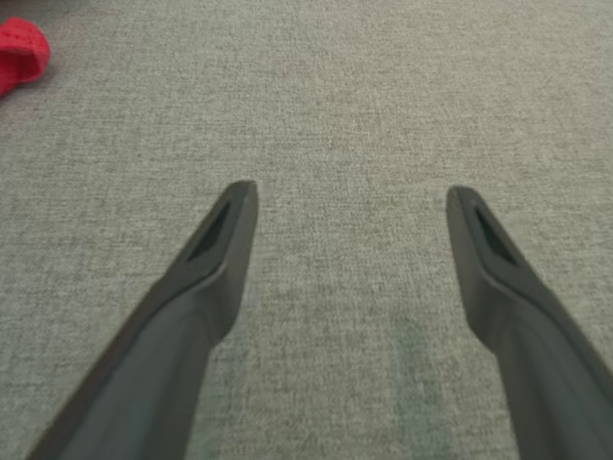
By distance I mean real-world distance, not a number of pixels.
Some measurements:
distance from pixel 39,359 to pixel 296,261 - 67 mm
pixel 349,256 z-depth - 139 mm
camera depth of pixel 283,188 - 153 mm
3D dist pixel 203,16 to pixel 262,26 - 29 mm
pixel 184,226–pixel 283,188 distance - 32 mm
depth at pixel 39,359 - 120 mm
